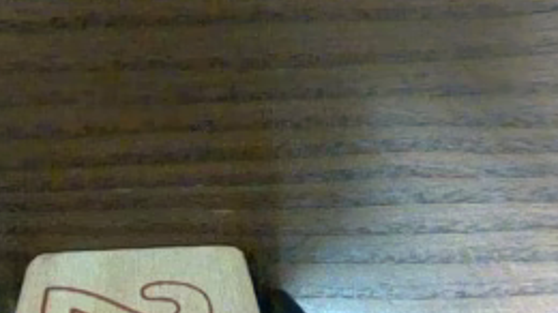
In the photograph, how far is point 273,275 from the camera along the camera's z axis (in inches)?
3.92

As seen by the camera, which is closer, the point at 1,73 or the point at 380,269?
the point at 1,73

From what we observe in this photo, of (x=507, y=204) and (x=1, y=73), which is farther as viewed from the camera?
(x=507, y=204)

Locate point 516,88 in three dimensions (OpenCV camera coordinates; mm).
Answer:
(28, -9, 94)

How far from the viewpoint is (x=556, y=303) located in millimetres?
110

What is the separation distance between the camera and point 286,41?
86 mm

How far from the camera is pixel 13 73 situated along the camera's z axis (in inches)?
3.17

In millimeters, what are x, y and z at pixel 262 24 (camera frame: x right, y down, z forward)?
(-2, -16, 84)

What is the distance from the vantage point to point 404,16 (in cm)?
8.7

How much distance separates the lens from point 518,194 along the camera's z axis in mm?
101

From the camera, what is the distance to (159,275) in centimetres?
8.9

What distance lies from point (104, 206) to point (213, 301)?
0.019 metres

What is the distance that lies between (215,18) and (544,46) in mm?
40

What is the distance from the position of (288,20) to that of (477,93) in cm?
2.6

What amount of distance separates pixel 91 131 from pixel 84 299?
0.068 ft

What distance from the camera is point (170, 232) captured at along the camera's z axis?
0.308 feet

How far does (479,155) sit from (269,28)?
0.033m

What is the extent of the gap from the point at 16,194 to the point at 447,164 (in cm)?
5.6

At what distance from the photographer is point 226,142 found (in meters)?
0.090

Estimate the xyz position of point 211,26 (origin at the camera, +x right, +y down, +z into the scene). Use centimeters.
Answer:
(-0.8, -1.6, 8.3)
